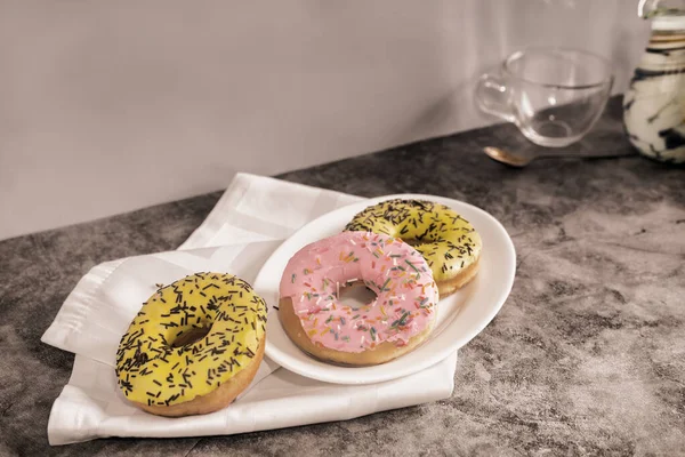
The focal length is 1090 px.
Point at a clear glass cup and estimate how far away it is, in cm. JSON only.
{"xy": [548, 93], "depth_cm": 82.9}
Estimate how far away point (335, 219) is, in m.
0.73
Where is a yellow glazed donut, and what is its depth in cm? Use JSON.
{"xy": [187, 358], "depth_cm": 58.7}
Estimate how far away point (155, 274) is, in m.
0.69
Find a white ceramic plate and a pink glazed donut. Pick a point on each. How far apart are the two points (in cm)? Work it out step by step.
White ceramic plate: pixel (449, 313), depth ~ 65.8 cm
Pink glazed donut: pixel (365, 321), depth ~ 61.0 cm
Offset in the image plane ~ 5.1 cm
Depth offset = 65.8 - 61.0 = 4.8 cm
Total distance = sqrt(offset in the image plane**2 + depth offset**2) = sqrt(5.1**2 + 4.8**2) = 7.0 cm
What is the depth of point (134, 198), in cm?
79.8
